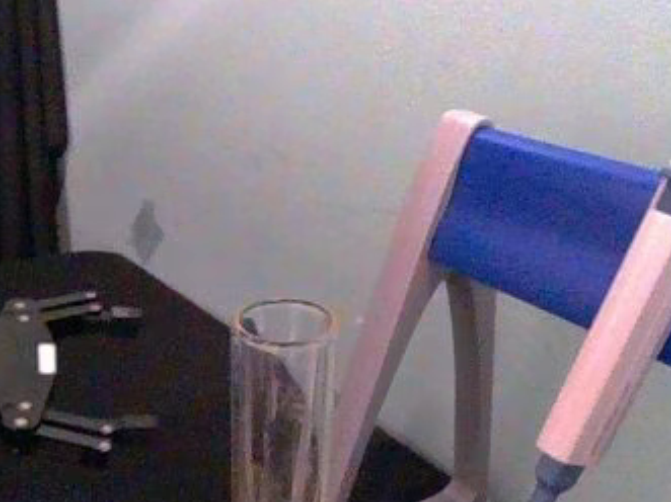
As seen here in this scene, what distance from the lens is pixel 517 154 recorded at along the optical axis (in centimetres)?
38.3

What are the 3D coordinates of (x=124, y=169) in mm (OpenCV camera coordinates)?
(-240, -93, 898)

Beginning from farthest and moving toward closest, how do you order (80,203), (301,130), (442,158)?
(80,203) → (301,130) → (442,158)

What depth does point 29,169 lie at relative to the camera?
980mm

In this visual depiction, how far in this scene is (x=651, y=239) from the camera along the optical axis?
0.984 ft

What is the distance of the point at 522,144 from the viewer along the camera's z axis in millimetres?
385

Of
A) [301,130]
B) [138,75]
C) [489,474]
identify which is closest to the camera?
[489,474]

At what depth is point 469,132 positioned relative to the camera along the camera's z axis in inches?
15.78

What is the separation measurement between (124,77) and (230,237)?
236 millimetres

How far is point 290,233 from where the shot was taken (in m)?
0.694

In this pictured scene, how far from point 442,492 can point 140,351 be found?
1.017ft

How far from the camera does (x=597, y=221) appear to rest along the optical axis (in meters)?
0.351

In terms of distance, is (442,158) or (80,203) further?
(80,203)

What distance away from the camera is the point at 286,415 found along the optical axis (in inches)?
4.59

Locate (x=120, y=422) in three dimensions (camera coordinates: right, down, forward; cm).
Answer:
(-11.0, 8.8, 39.4)

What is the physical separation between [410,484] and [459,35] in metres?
0.308

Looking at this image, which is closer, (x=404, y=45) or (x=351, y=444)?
(x=351, y=444)

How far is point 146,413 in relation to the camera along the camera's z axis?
0.615m

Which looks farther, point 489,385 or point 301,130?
point 301,130

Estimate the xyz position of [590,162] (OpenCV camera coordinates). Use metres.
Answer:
(0.108, -0.037, 0.361)

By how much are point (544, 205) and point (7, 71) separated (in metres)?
0.762

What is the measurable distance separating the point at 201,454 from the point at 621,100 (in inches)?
14.11

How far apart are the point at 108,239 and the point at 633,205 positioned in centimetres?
73.7
